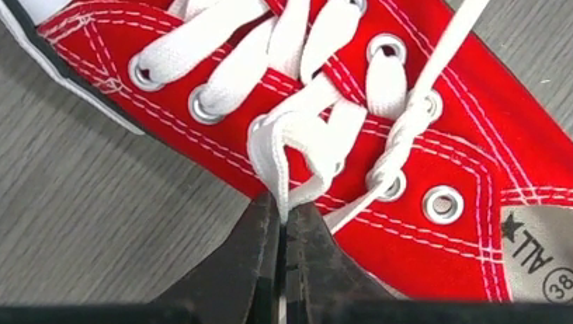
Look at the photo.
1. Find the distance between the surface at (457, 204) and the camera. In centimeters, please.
14.8 centimeters
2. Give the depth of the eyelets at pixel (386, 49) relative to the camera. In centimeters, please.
15.0 centimeters
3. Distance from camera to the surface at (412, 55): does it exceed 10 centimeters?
yes
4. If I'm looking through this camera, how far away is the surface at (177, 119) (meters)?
0.149 meters
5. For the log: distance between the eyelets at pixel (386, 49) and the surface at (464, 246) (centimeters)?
5.2 centimeters
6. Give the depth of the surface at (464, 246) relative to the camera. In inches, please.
5.9 inches
